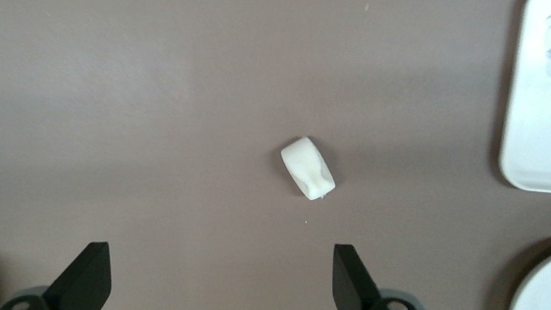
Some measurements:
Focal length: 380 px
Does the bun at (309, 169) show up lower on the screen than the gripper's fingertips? No.
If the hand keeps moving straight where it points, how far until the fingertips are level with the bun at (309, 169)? About 9.0 in along the axis.
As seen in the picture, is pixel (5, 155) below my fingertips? No.
